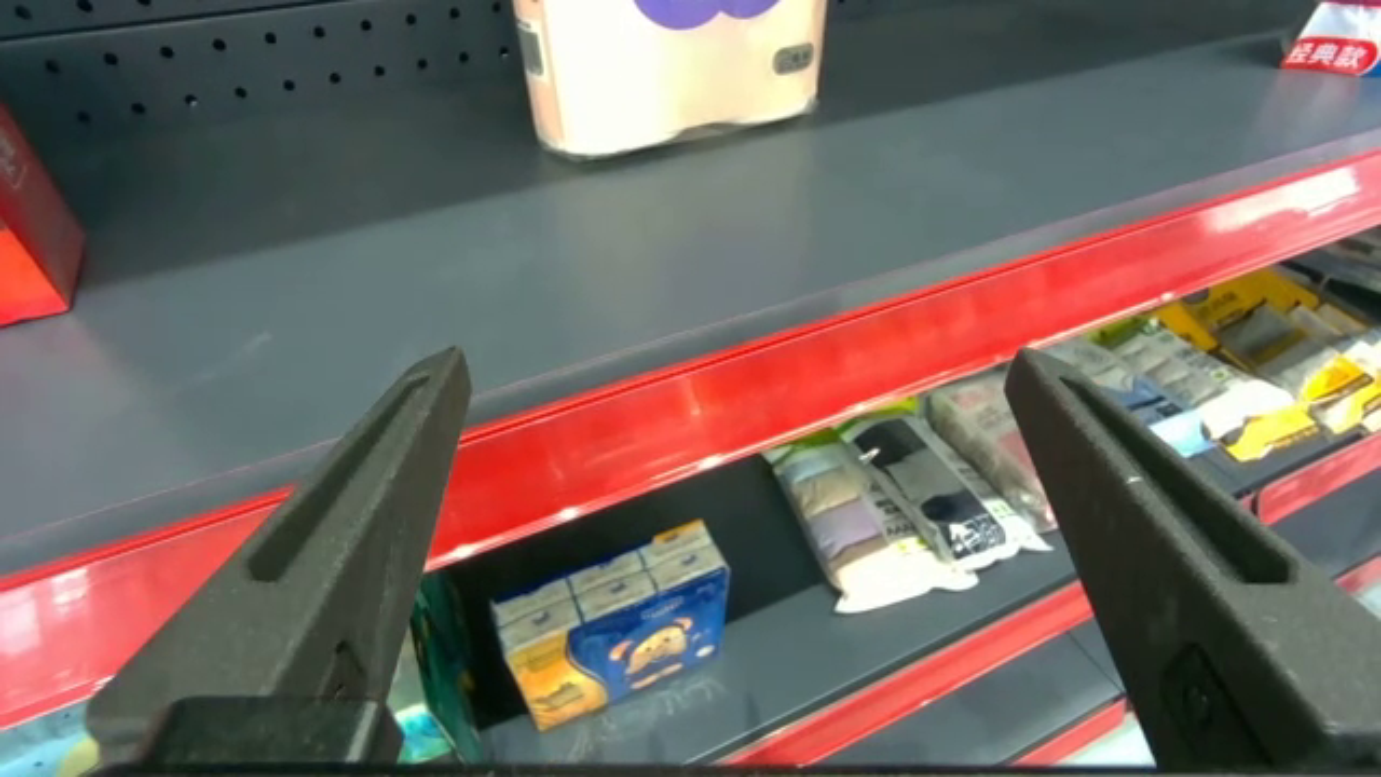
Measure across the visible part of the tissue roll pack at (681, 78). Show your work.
Physical size ~ 15.1 cm
Edges: (527, 78), (816, 78)
Size in pixels = 816 - 527 = 289 px
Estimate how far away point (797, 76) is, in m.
0.369
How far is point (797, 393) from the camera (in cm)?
27.1
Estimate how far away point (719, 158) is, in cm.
35.2
